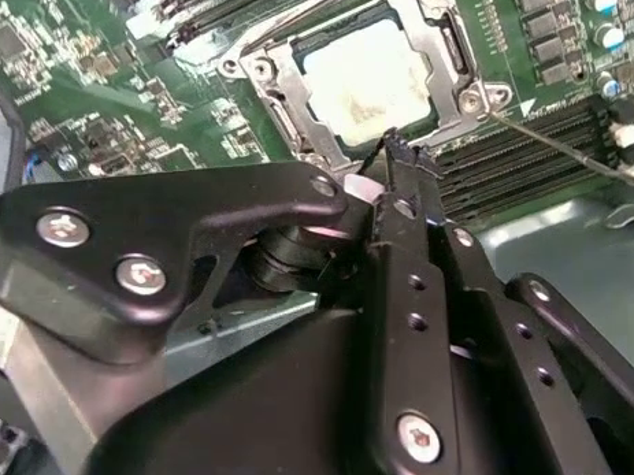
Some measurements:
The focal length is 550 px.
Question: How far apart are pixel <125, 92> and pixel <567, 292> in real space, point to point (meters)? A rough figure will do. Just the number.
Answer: 0.20

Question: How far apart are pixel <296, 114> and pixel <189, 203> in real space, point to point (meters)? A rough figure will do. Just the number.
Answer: 0.14

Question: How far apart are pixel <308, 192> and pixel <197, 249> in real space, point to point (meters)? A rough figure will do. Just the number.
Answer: 0.03

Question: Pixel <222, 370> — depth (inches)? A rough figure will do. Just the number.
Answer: 3

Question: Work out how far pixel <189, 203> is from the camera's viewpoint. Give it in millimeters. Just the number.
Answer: 88

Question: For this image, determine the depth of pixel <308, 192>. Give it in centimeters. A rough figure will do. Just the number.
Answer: 11

